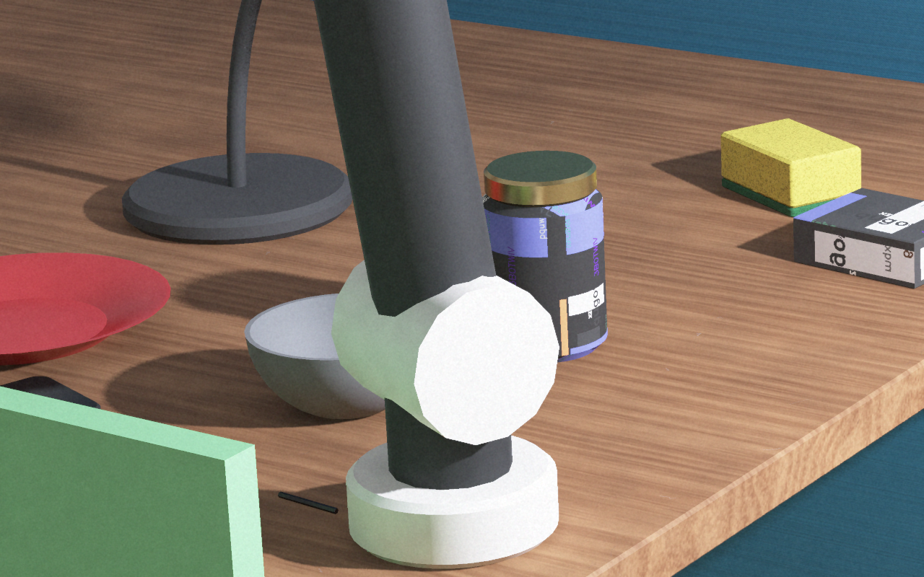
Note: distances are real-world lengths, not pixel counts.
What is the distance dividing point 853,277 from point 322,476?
1.387 ft

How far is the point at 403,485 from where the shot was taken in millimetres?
1750

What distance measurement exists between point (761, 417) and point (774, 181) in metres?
0.365

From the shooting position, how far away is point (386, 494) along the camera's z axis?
1740mm

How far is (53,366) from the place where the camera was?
2.042 metres

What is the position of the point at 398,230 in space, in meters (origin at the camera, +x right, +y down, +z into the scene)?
(-0.031, -0.028, 1.693)

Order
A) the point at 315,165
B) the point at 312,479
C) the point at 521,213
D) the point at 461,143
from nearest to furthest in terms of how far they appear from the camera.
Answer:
the point at 461,143 → the point at 312,479 → the point at 521,213 → the point at 315,165

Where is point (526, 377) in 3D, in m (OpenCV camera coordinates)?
(0.032, 0.044, 1.725)

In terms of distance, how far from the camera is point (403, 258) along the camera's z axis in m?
1.699

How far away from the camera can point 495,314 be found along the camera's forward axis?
1.706 m

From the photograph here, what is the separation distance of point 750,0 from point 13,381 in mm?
798

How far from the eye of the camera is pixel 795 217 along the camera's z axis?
2.143 m

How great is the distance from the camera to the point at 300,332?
1.989 metres

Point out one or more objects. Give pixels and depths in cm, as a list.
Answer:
- sponge (789, 166): 222.6 cm

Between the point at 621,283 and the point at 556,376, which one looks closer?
the point at 556,376

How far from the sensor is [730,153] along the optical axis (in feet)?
7.504

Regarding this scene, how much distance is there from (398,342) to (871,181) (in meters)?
0.674

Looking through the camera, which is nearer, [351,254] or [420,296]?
[420,296]
